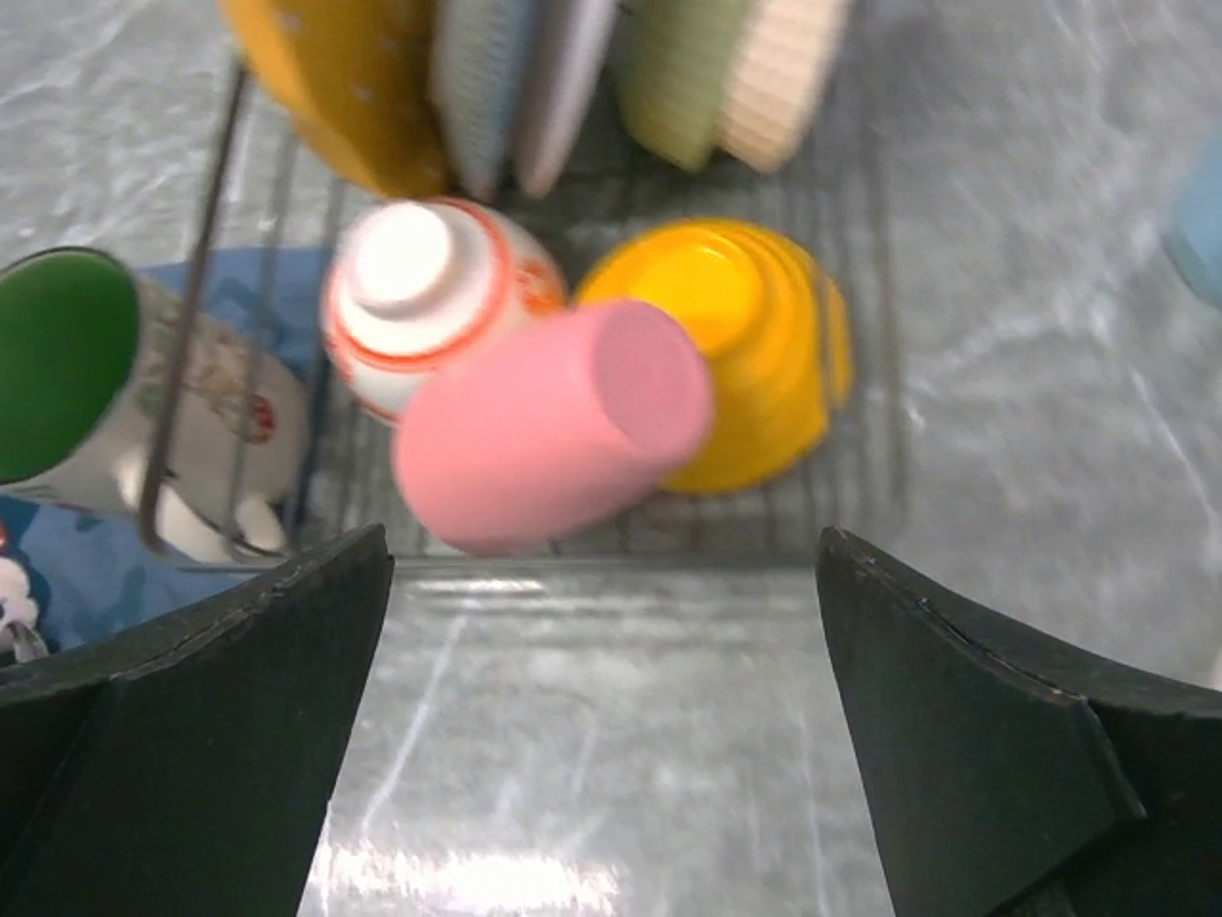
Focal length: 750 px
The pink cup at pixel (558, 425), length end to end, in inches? Estimated 4.5 in.
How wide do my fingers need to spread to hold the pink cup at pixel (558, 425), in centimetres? Close to 6.5 cm.
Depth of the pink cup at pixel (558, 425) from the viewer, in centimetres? The pink cup at pixel (558, 425) sits about 22.1 cm away.
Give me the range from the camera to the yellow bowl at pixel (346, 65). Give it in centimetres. Estimated at 31.2 cm.
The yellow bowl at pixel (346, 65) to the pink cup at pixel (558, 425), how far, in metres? ~0.204 m
